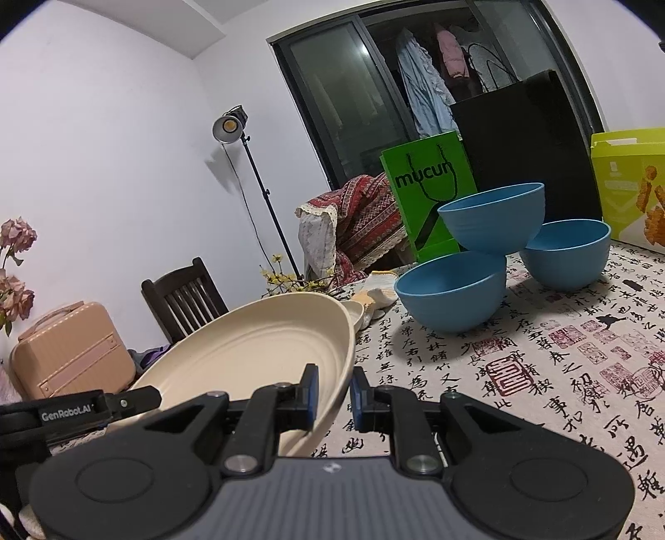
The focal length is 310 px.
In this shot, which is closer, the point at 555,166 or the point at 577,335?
the point at 577,335

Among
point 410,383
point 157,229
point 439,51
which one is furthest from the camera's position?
point 439,51

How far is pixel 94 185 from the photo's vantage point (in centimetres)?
84.4

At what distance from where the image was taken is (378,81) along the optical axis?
1772 mm

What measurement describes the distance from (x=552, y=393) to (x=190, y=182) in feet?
5.777

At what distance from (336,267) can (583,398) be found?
98.1 cm

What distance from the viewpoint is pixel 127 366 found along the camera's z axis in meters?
0.657

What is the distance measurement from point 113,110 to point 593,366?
173.0cm

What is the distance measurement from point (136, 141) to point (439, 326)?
1.510 metres

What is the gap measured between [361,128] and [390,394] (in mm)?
2220

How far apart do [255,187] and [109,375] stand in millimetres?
1590

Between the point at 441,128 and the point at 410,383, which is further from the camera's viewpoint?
the point at 441,128

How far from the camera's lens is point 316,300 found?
202 millimetres

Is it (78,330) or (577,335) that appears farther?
(78,330)

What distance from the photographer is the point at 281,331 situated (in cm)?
21.8

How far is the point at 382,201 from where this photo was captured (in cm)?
116.4

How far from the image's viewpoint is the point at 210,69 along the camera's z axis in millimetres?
1747

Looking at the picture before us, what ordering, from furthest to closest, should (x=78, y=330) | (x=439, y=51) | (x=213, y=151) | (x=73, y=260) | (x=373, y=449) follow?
(x=439, y=51) → (x=213, y=151) → (x=73, y=260) → (x=78, y=330) → (x=373, y=449)

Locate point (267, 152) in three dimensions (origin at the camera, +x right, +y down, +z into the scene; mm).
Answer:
(-446, -1002, 1894)

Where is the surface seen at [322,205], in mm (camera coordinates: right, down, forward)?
(-45, -406, 1285)

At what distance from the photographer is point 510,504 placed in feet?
0.126

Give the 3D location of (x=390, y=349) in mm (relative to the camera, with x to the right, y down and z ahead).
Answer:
(75, 65, 398)

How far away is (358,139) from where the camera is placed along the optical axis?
196.3 centimetres
